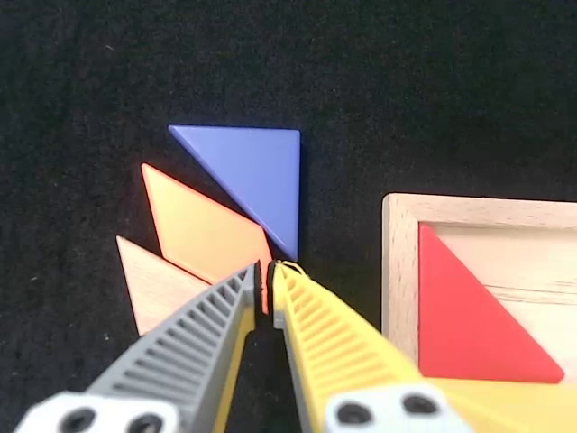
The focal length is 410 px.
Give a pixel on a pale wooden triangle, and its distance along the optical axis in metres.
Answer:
(159, 290), 0.138 metres

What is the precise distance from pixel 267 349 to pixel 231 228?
0.043 metres

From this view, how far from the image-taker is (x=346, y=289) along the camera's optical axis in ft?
0.481

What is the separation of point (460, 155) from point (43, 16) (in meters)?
0.172

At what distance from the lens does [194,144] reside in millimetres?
147

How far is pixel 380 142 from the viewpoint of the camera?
158 mm

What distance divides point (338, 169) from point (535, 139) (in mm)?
79

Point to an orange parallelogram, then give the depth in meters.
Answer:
(203, 225), 0.141 meters

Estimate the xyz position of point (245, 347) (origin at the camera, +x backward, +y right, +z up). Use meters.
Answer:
(-0.141, -0.011, -0.047)

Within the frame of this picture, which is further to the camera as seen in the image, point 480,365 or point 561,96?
point 561,96

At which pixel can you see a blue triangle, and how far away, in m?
[256, 171], 0.145 m

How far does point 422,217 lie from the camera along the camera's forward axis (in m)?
0.145

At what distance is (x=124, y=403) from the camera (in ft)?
0.233

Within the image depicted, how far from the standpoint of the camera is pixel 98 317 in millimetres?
141

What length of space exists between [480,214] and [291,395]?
0.299 ft

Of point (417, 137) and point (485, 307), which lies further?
point (417, 137)

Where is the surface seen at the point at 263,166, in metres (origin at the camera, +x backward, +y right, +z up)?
(-0.145, -0.005, 0.016)

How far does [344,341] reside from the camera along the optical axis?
0.095m

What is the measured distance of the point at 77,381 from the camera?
0.137m

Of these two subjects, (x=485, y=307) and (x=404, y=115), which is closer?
(x=485, y=307)
